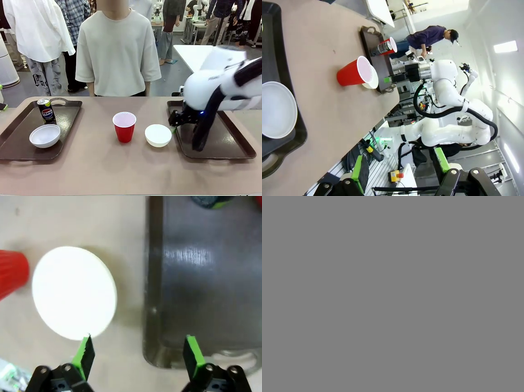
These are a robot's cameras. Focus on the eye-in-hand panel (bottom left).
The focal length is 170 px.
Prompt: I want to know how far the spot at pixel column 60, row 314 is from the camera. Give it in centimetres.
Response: 19.7 centimetres

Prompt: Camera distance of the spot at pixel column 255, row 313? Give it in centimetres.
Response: 18.8 centimetres

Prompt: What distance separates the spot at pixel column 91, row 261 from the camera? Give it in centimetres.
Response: 17.0 centimetres

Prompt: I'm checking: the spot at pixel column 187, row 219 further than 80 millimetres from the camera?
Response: yep

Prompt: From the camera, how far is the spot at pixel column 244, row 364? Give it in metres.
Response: 0.205 metres

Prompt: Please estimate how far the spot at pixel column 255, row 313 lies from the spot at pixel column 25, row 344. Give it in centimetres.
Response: 42.9 centimetres

